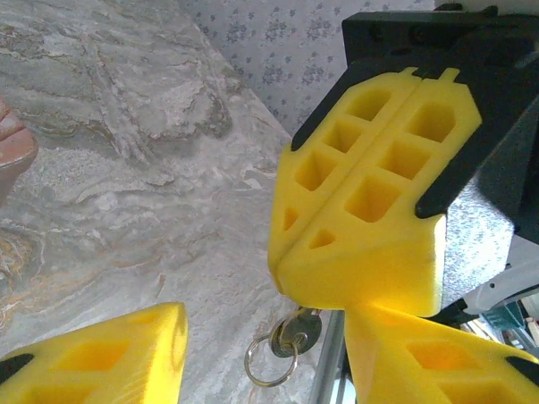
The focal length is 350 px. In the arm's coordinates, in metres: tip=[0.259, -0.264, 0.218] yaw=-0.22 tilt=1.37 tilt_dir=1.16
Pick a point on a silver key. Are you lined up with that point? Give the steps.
Silver key: pixel (300, 327)
Going straight down, the gripper lands at: (267, 322)
Gap right in the image ≈ 0.011 m
Gap up in the image ≈ 0.001 m
Image right, in the arm's axes = (cos(yaw), sin(yaw)) = (cos(-0.22), sin(-0.22)) = (0.976, -0.218)
Image up, in the arm's axes = (-sin(yaw), cos(yaw)) = (0.218, 0.976)
Move = gap right * image right + gap up * image up = 0.011 * (0.976, -0.218) + 0.001 * (0.218, 0.976) = (0.011, -0.001) m
Goal = tip + move = (0.259, -0.264) + (0.011, -0.001) = (0.270, -0.265) m
Distance to move = sqrt(0.011^2 + (-0.001)^2) = 0.011 m
Lined up (within 0.02 m)? 0.011 < 0.02, so yes
